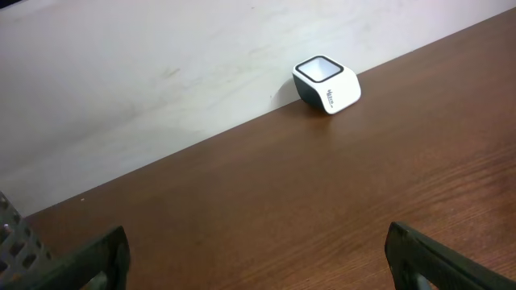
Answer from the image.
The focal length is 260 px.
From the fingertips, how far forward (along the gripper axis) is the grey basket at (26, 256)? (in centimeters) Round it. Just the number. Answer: 15
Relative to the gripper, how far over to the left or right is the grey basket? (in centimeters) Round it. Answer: 28 to the left
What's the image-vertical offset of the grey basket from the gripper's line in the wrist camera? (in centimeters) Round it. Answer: 19 down
